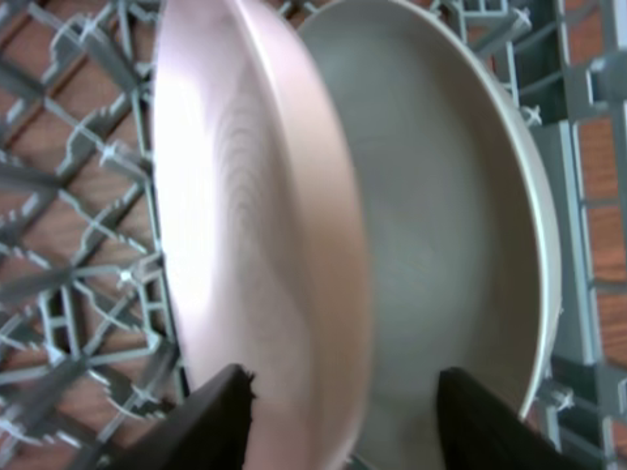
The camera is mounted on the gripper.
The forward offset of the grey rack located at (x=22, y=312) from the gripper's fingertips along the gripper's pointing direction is 12.5 centimeters.
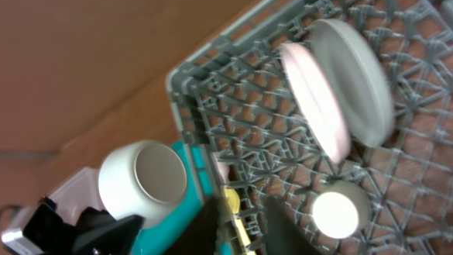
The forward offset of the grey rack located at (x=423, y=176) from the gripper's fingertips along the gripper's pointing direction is 22.3 centimeters.
